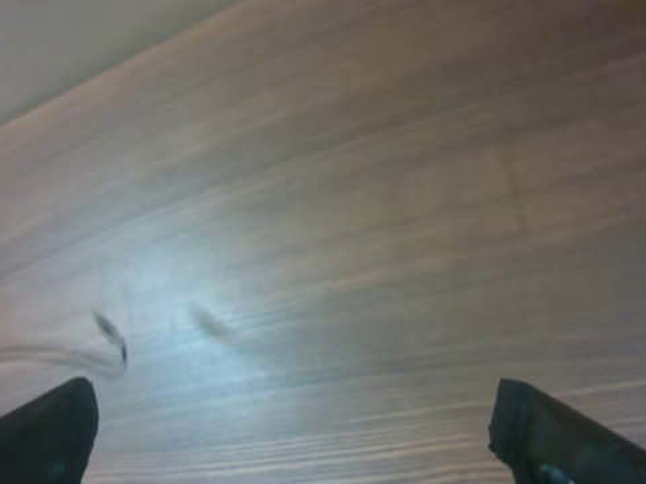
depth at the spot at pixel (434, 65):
448 mm
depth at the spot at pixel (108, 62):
602 mm
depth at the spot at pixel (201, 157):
522 mm
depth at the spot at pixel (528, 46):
420 mm
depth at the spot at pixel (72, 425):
82 mm
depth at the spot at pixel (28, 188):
615 mm
